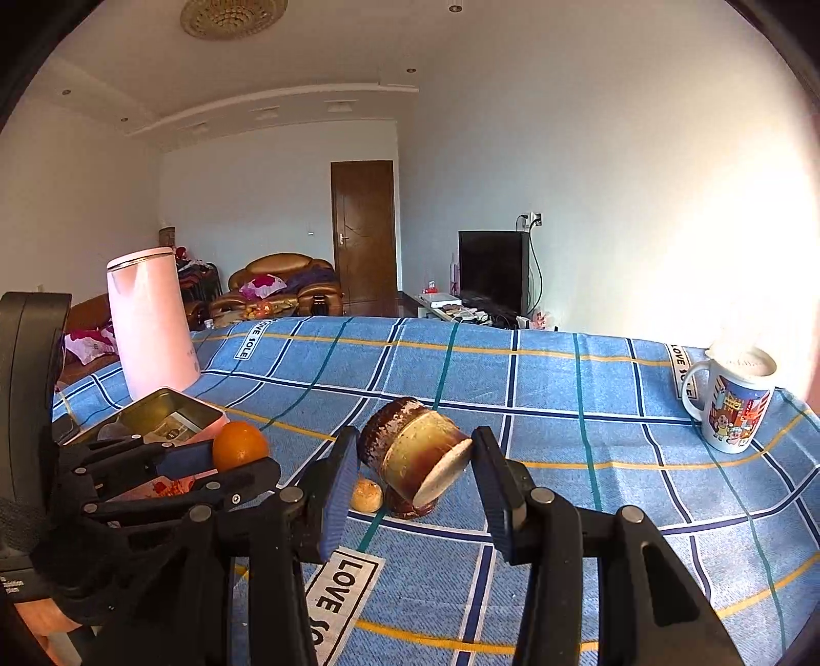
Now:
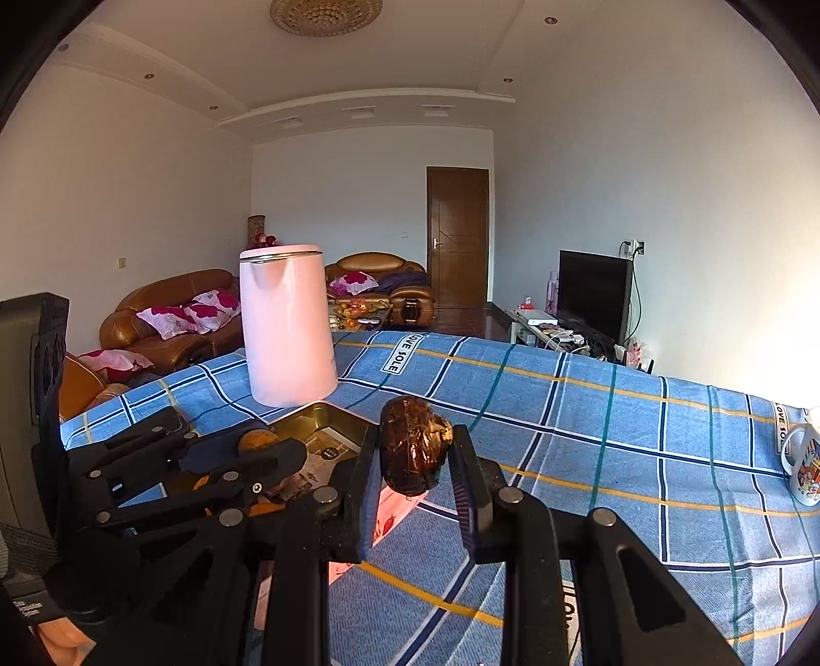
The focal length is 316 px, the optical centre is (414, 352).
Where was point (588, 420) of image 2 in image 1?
[419, 382]
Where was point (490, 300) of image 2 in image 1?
[400, 289]
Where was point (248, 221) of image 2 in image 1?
[159, 234]
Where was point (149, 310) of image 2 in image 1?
[68, 337]
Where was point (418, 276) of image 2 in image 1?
[325, 273]
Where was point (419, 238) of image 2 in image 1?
[326, 235]
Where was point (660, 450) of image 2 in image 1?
[508, 405]
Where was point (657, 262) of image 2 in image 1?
[555, 232]
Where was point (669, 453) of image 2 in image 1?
[519, 409]
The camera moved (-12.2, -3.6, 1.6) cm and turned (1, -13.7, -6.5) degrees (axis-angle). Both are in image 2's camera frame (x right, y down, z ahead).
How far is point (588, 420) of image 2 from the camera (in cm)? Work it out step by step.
Same point in image 1: (419, 382)
Lens distortion: too large to triangulate
Depth ≈ 32.9 cm
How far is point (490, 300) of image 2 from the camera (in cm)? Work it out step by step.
Same point in image 1: (400, 289)
Lens distortion: small
Corrected for the turn = (400, 289) rotated by (-1, 13.7, 6.5) degrees = (483, 297)
Disparity in x = 483 − 490 = -7 px, too small to triangulate
Depth ≈ 459.4 cm
